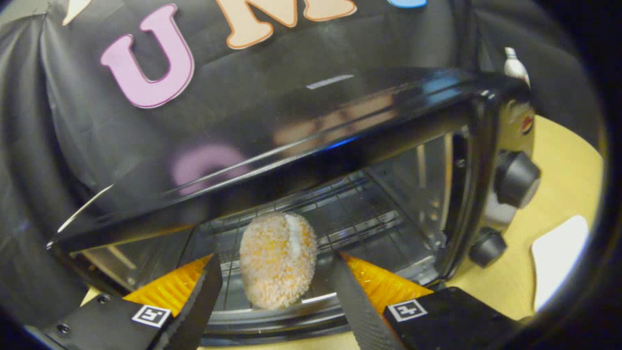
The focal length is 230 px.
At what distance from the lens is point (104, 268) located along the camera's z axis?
3.51 inches

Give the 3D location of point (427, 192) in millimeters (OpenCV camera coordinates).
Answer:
(86, 15, 151)

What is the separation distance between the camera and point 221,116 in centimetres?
52.6

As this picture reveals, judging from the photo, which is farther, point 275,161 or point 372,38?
point 372,38

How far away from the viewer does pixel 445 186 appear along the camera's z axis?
12.7 centimetres

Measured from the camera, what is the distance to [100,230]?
0.221 ft

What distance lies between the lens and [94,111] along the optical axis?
43.1cm

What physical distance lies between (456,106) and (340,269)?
11.7 cm

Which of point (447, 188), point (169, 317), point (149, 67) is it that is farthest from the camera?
point (149, 67)

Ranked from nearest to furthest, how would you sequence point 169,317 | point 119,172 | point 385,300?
point 169,317 < point 385,300 < point 119,172

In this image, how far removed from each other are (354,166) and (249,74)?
0.514m

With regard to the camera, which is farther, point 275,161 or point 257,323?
point 257,323

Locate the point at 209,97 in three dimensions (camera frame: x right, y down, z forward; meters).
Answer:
(-0.250, -0.224, 0.495)

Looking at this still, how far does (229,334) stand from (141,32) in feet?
2.481

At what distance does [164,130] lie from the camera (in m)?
0.519

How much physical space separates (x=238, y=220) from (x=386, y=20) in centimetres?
64.6

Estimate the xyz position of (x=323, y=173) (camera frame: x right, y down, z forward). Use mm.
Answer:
(4, 0, 75)

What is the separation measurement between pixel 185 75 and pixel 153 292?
0.571 metres

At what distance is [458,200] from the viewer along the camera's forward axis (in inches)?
4.65

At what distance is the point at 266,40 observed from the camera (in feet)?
1.441

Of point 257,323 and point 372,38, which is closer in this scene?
point 257,323

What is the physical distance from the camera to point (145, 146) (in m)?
0.531

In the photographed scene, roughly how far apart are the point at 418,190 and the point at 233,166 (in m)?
0.142
